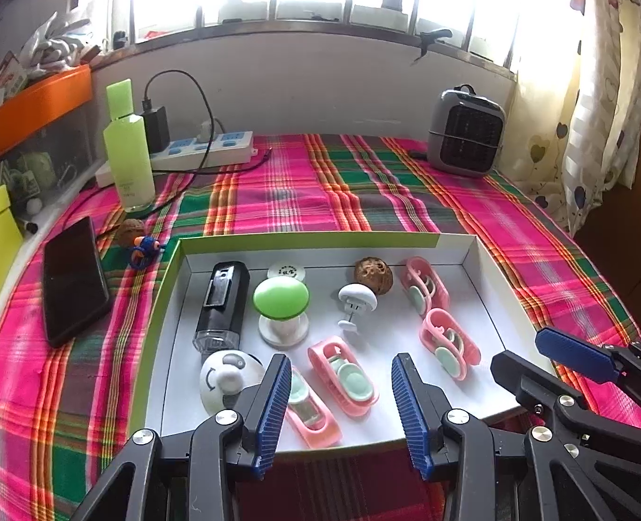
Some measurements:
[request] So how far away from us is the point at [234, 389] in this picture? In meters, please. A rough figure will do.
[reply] 0.13 meters.
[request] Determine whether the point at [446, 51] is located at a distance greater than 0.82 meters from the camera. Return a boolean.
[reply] False
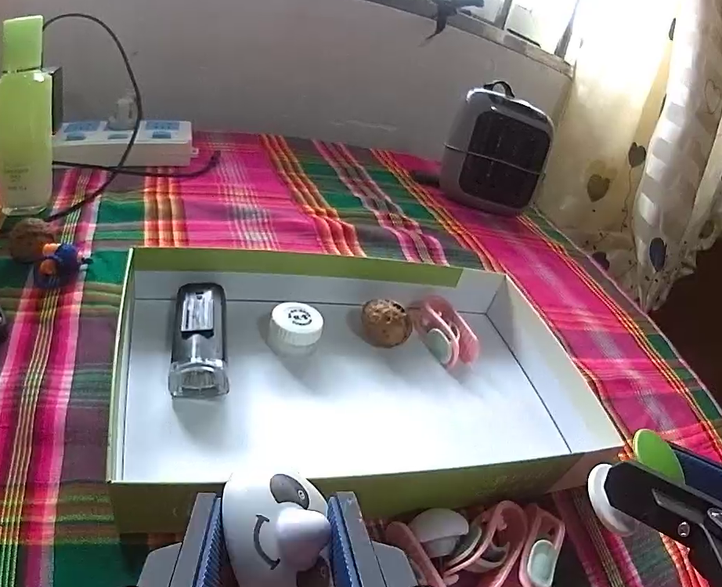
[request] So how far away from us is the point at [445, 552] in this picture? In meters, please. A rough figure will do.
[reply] 0.17 meters.
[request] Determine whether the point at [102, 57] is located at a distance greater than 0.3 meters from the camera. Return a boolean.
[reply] True
